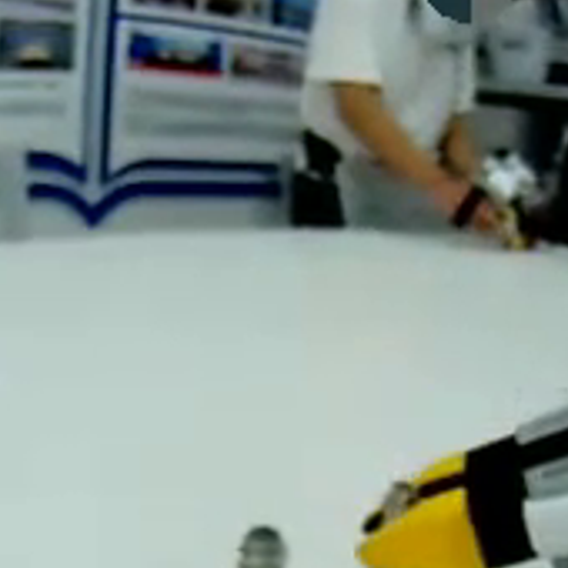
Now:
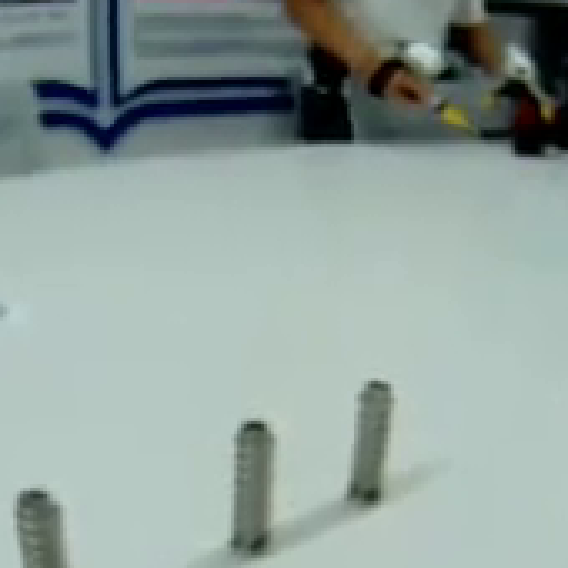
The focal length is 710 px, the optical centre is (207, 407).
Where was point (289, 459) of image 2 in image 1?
out of view
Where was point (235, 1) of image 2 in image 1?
[229, 83]
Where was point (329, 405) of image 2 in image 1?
[330, 507]
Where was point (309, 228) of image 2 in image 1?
[301, 314]
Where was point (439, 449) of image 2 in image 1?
hidden
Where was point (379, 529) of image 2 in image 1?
out of view
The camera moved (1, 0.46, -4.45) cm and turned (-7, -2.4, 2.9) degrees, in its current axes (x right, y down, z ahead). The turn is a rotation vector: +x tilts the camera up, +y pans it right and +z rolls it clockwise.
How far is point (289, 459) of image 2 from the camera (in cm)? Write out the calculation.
In image 1: out of view, so can't triangulate
Estimated depth ≈ 35.3 cm
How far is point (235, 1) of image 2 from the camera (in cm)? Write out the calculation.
In image 1: (229, 83)
Lens distortion: too large to triangulate
Estimated depth ≈ 229.2 cm
